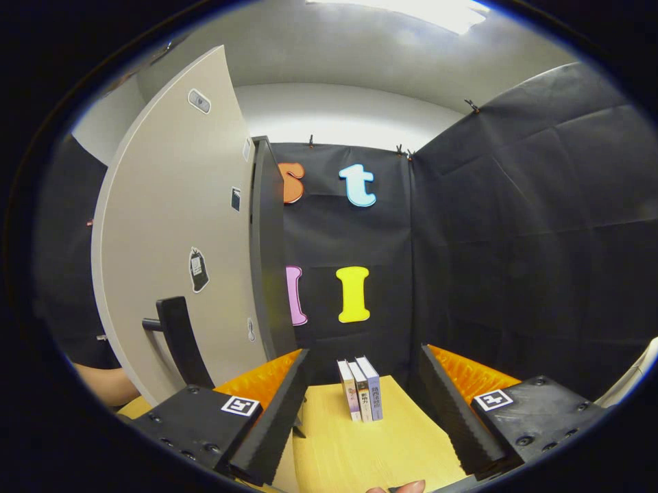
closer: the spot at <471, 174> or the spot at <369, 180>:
The spot at <471, 174>.
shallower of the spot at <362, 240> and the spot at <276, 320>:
The spot at <276, 320>.
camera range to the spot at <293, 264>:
40.7 in.
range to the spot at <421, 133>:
57.8 in.
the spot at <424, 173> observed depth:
43.4 in.
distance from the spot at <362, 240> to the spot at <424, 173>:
22.4 in.
